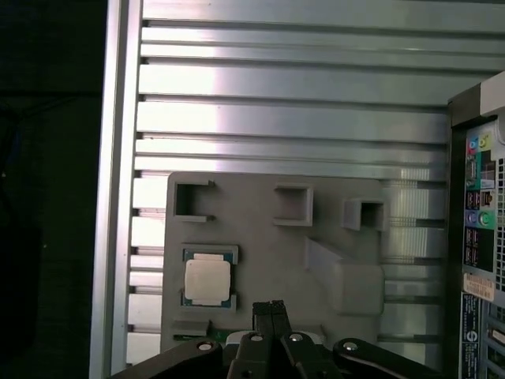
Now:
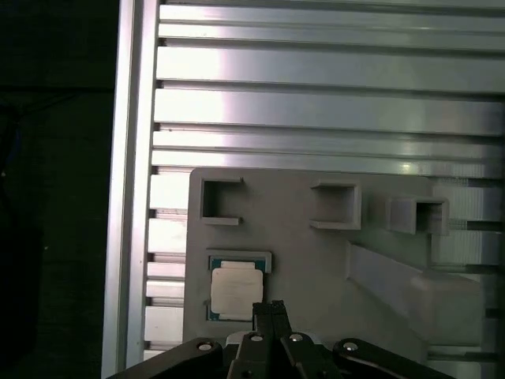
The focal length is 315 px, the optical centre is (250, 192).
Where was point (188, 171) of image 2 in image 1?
[166, 175]
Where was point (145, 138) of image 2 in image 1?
[129, 146]
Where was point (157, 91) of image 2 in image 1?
[139, 104]
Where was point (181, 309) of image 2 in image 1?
[160, 296]
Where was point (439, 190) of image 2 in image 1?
[389, 191]
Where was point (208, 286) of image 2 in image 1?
[183, 275]
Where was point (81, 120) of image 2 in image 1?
[79, 122]
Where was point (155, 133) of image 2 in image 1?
[137, 141]
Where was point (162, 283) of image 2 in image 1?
[144, 273]
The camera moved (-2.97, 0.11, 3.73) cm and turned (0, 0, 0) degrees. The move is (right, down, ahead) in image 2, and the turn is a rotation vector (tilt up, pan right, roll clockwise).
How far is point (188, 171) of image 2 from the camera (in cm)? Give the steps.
Match in image 1: (166, 175)
Lens distortion: small
Corrected for the turn = (166, 175) rotated by (0, 0, 0) degrees = (166, 175)
Disparity in x = 166 - 188 = -22 px
Pixels from centre = 166 - 250 = -84 px
Depth = (focal length · move right - pixels from centre · move ahead) / disparity = (315 · (-2.97) - (-84) · 3.73) / (-22) = (-935.55 - (-313.32)) / (-22) = -622.23 / (-22) = 28.3 cm
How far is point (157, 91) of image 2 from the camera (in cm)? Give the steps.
Match in image 1: (139, 104)
Lens distortion: small
Corrected for the turn = (139, 104) rotated by (0, 0, 0) degrees = (139, 104)
Disparity in x = 139 - 157 = -18 px
Pixels from centre = 139 - 250 = -111 px
Depth = (focal length · move right - pixels from centre · move ahead) / disparity = (315 · (-2.97) - (-111) · 3.73) / (-18) = (-935.55 - (-414.03)) / (-18) = -521.52 / (-18) = 29.0 cm
